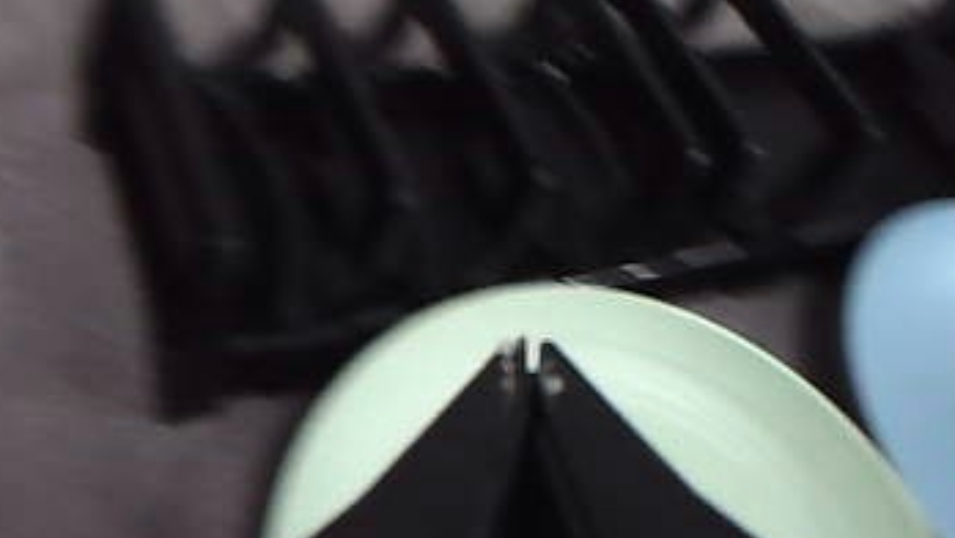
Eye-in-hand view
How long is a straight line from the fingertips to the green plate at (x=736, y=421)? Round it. About 30 cm
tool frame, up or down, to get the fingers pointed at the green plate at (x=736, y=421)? Down
